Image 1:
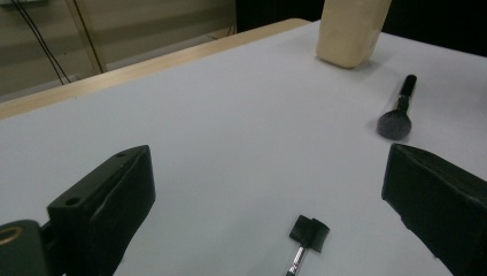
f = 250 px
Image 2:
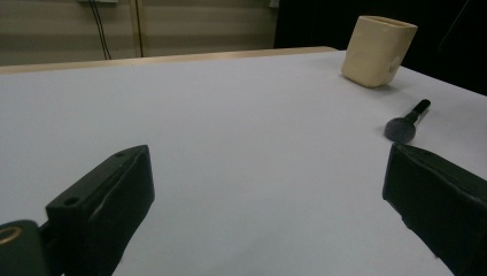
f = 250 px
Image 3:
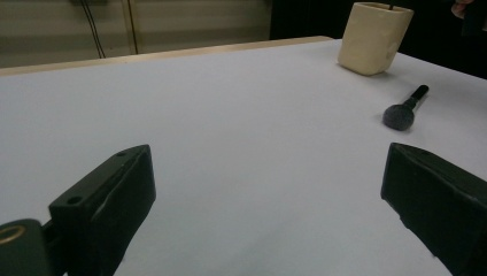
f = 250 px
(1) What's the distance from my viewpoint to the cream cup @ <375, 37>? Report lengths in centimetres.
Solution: Depth: 41.3 cm.
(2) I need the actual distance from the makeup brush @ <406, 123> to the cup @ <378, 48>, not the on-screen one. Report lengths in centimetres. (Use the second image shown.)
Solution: Approximately 17.4 cm.
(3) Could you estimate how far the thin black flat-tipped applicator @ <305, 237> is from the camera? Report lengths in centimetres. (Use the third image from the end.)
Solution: 19.2 cm.
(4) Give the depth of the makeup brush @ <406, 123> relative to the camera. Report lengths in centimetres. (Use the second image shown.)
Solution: Looks like 30.8 cm.
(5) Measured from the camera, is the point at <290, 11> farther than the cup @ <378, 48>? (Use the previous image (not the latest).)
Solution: yes
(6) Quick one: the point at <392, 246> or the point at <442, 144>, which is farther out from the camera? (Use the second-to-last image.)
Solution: The point at <442, 144>, it's more distant.
